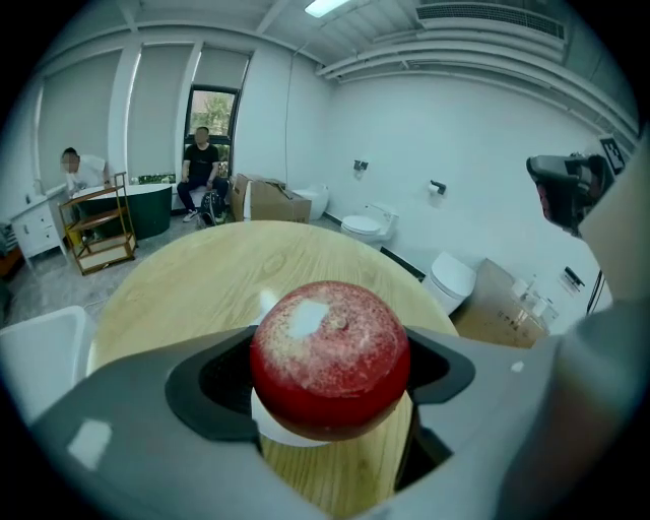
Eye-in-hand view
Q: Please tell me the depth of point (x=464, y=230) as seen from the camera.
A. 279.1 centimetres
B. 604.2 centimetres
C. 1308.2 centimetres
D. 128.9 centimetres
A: D
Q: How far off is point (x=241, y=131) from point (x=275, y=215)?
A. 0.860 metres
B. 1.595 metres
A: B
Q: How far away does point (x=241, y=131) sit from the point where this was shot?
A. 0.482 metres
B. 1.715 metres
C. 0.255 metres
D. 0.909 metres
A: B
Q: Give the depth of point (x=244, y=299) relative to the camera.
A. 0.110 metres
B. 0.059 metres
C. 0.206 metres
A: C
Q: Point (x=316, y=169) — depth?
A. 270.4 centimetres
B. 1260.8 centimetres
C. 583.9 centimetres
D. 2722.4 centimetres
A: A
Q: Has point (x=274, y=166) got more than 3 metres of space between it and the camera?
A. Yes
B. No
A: B
